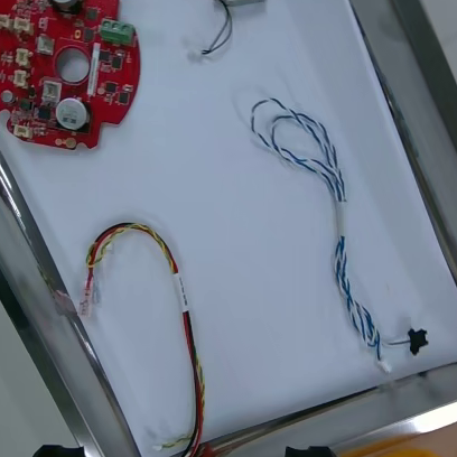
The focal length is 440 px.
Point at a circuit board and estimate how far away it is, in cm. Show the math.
Pixel: (17, 55)
Edge pixels: (40, 144), (66, 10)
Span in the image = sqrt((66 - 40)^2 + (144 - 10)^2) = 136 px
Physical span: about 7.3 cm
Depth = focal length * physical span / span in the image = 440 * 7.3 / 136 = 23.6 cm
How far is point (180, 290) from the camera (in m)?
0.261
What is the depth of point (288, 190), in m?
0.248
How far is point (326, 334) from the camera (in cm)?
25.7
